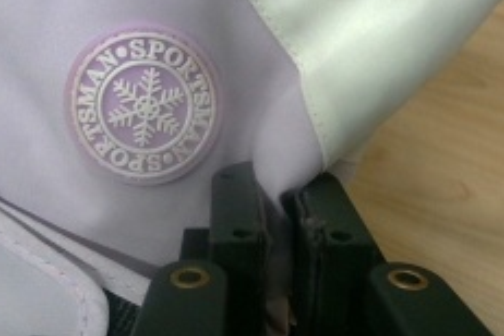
Q1. Quick one: is the round snowflake badge at pixel (142, 105) under 0.06 m wide? Answer yes or no.
A1. Yes

